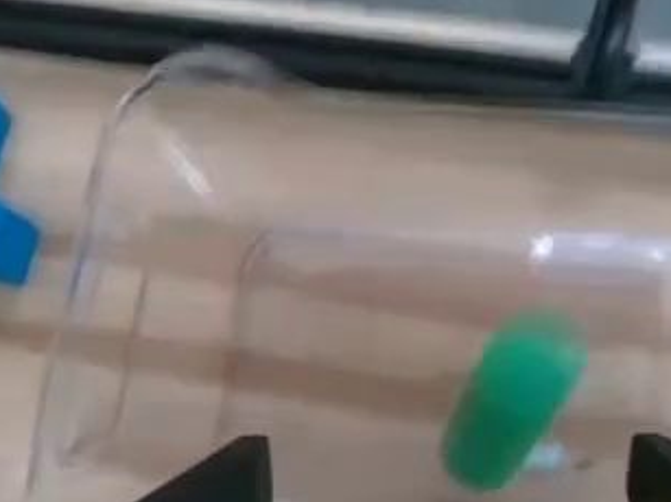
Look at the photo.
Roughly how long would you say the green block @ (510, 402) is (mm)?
80 millimetres end to end.
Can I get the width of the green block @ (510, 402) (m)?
Just about 0.035 metres.
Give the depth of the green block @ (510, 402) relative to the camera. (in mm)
Around 268 millimetres.
